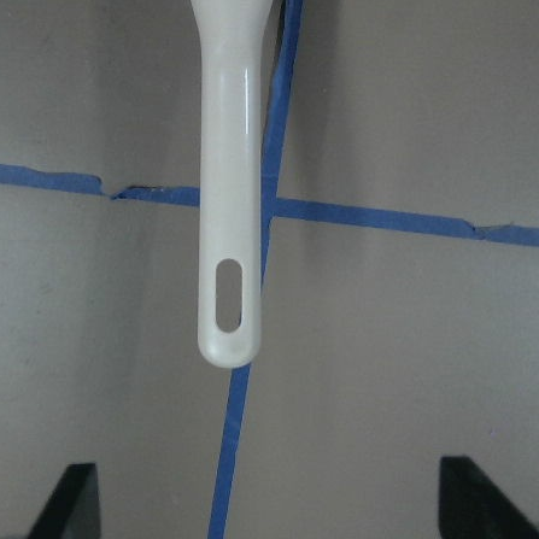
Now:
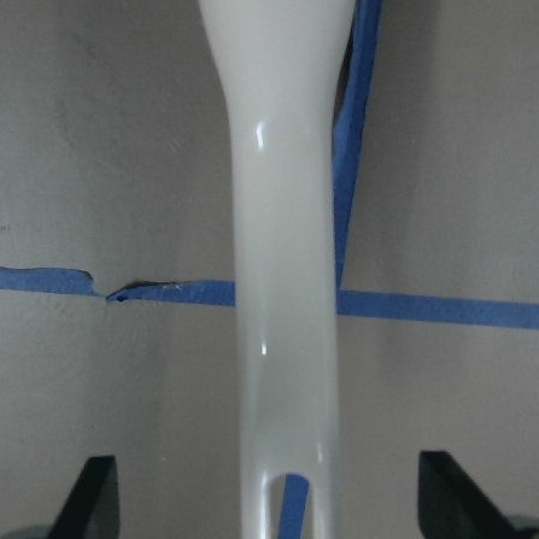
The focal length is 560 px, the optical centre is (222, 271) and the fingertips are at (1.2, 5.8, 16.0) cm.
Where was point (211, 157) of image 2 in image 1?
[190, 97]
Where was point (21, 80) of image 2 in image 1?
[64, 35]
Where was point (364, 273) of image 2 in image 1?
[293, 185]
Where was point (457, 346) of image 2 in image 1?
[354, 243]
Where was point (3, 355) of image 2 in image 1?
[31, 239]
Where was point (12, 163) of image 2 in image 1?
[52, 94]
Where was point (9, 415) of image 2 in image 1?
[31, 290]
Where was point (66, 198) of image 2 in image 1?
[88, 121]
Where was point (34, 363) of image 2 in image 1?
[53, 247]
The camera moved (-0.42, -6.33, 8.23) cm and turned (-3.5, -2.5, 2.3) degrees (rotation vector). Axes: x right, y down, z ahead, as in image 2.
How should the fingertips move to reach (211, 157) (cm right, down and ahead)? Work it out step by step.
Same point in image 1: (190, 97)
Lens distortion: small
With the camera's turn undone = (190, 97) rotated by (3.5, 2.5, -2.3) degrees = (206, 60)
Parallax in y = 60 - 157 = -97 px
Pixels from centre = 60 - 271 = -211 px
Depth = (focal length * move down - pixels from centre * move ahead) / parallax = (560 * (-6.33) - (-211) * 8.23) / (-97) = (-3544.8 - (-1736.53)) / (-97) = -1808.27 / (-97) = 18.6 cm
Right of the camera = (x - centre x) * depth / focal length = (211 - 222) * 18.6 / 560 = -0.4 cm
Down from the camera = (y - centre y) * depth / focal length = (157 - 271) * 18.6 / 560 = -3.8 cm
From the fingertips = (right, down, depth) - fingertips = (-0.4, -3.8, 18.6) - (1.2, 5.8, 16.0) = (-1.6, -9.6, 2.6) cm
Would closing now pinch that exact spot? no
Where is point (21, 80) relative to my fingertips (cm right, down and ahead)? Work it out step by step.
Same point in image 1: (64, 35)
Lens distortion: small
With the camera's turn undone = (64, 35) rotated by (3.5, 2.5, -2.3) degrees = (76, 3)
Parallax in y = 3 - 80 = -77 px
Pixels from centre = 3 - 271 = -268 px
Depth = (focal length * move down - pixels from centre * move ahead) / parallax = (560 * (-6.33) - (-268) * 8.23) / (-77) = (-3544.8 - (-2205.64)) / (-77) = -1339.16 / (-77) = 17.4 cm
Right of the camera = (x - centre x) * depth / focal length = (21 - 222) * 17.4 / 560 = -6.2 cm
Down from the camera = (y - centre y) * depth / focal length = (80 - 271) * 17.4 / 560 = -5.9 cm
From the fingertips = (right, down, depth) - fingertips = (-6.2, -5.9, 17.4) - (1.2, 5.8, 16.0) = (-7.4, -11.7, 1.4) cm
Would closing now pinch that exact spot? no
